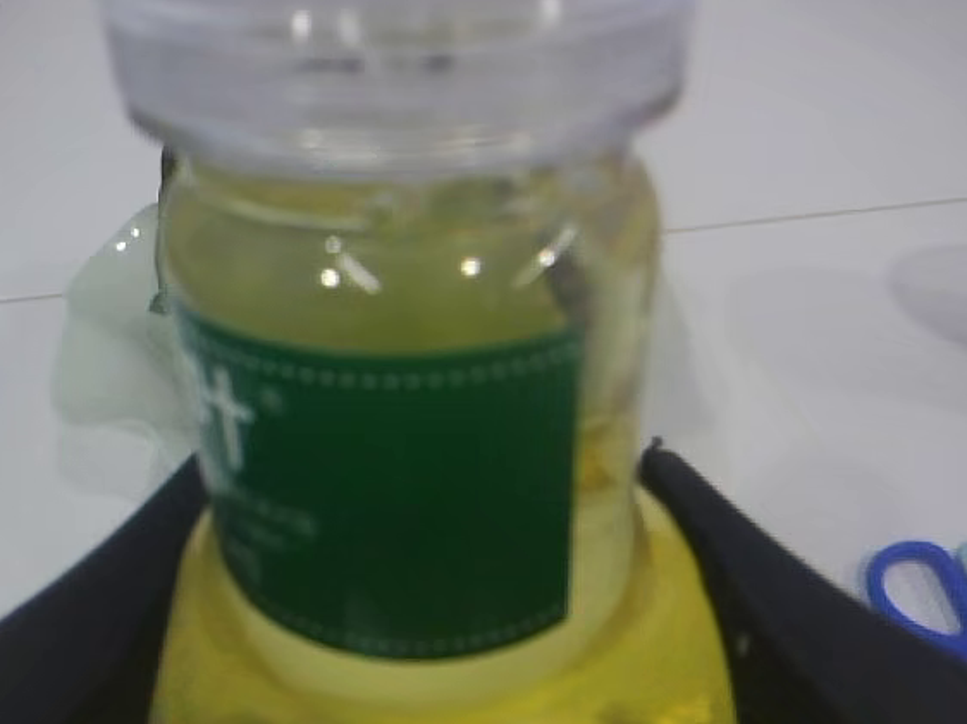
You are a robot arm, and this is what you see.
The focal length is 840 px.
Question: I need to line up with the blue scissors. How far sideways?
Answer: 153 mm to the right

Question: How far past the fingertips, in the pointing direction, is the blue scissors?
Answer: 102 mm

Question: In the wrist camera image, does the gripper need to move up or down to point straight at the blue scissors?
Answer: down

